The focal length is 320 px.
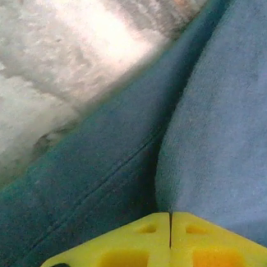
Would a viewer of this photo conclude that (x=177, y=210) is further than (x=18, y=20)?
Yes

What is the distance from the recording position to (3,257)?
3.59 inches

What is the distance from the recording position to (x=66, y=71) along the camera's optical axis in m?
0.083

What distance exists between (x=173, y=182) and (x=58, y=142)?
0.128 ft

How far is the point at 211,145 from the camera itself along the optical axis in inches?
4.31

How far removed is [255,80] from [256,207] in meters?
0.055

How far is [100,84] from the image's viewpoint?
89 mm

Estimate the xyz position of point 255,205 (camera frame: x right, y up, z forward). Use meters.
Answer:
(0.051, -0.030, 0.132)

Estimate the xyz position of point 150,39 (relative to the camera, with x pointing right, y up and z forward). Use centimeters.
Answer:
(0.5, 2.7, 9.0)

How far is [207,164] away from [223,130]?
1.3 centimetres

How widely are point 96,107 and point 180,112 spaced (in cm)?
2.6

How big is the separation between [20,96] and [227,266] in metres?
0.063

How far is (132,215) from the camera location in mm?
106

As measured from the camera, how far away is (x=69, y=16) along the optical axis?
79 millimetres

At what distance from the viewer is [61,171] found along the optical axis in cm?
9.1

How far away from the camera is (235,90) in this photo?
0.107 metres

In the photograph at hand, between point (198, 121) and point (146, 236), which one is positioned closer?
point (146, 236)

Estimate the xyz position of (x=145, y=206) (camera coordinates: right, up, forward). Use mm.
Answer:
(4, -24, 108)

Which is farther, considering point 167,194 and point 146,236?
point 167,194

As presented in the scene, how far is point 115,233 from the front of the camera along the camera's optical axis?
0.260ft

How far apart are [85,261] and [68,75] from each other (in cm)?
4.4
